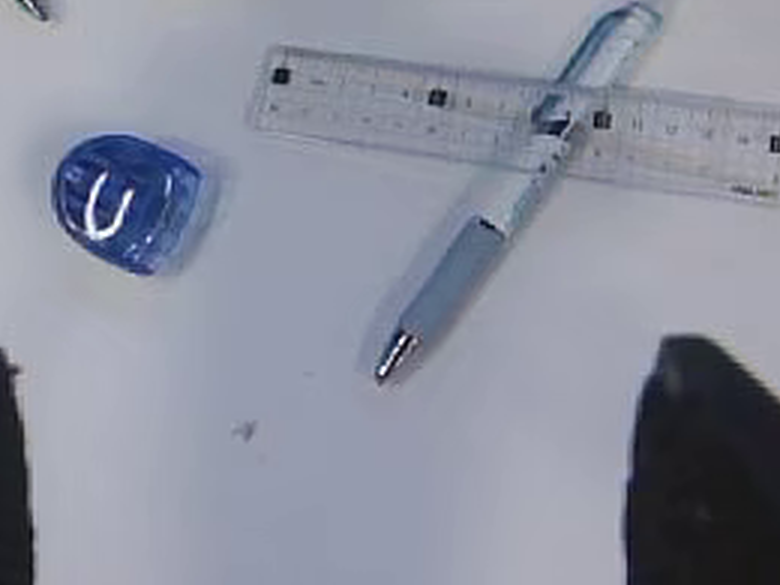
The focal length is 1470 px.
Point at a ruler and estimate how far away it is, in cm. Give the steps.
Location: (643, 139)
Edges: (517, 166), (528, 80)
Apparent span = √((528 − 517)² + (166 − 80)²) = 87 px
Physical span ≈ 2.7 cm
Distance = focal length × physical span / apparent span = 1470 × 2.7 / 87 = 45.6 cm
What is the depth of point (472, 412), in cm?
42.1
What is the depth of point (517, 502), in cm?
41.2
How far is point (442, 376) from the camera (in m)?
0.424
